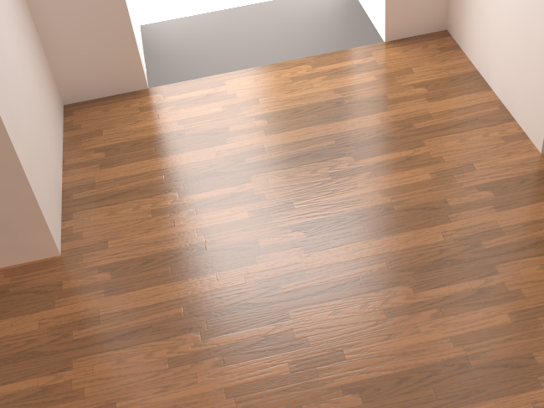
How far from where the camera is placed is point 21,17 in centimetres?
330

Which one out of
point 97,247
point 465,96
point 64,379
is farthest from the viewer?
point 465,96

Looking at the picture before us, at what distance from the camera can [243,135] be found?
3548mm

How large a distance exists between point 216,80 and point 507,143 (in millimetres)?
1524

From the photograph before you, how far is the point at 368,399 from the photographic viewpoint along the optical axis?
7.99ft

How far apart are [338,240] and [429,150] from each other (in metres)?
0.68

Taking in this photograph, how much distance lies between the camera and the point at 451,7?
3920mm

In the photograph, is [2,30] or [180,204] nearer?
[2,30]

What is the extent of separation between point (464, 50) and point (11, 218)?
239 centimetres

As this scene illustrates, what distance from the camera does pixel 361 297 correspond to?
2749 mm

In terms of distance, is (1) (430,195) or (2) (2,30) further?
(1) (430,195)

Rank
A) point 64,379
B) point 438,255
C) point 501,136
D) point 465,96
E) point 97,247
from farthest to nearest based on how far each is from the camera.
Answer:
point 465,96 > point 501,136 > point 97,247 > point 438,255 > point 64,379

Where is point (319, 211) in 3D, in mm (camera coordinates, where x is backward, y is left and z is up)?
(-3111, -198, -32)

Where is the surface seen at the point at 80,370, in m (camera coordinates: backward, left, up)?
(-2.64, 0.68, -0.59)

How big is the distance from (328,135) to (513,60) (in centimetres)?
89

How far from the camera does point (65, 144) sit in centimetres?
364

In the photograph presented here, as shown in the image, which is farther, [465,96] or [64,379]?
[465,96]

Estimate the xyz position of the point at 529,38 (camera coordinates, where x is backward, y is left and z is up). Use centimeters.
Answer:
(-312, -108, 69)

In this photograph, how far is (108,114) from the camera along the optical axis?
3.79 meters

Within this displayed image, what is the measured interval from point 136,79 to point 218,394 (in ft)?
6.43

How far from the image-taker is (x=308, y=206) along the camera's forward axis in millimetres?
3141

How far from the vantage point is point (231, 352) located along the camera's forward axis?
2.63 m

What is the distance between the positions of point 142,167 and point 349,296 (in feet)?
4.06
